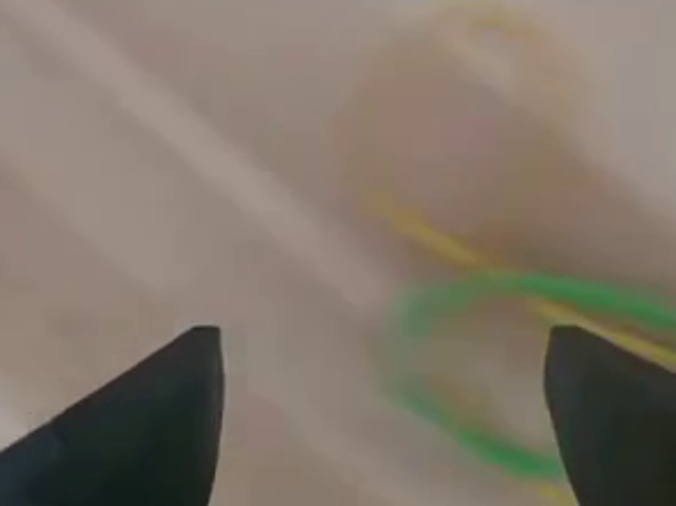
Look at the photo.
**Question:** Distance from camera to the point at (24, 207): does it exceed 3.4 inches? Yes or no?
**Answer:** Yes.

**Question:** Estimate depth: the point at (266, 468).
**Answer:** 7.1 inches.

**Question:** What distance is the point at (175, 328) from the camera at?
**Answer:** 7.1 inches.

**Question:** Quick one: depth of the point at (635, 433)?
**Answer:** 3.2 inches.

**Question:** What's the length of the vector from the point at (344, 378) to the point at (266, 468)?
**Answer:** 1.2 inches.

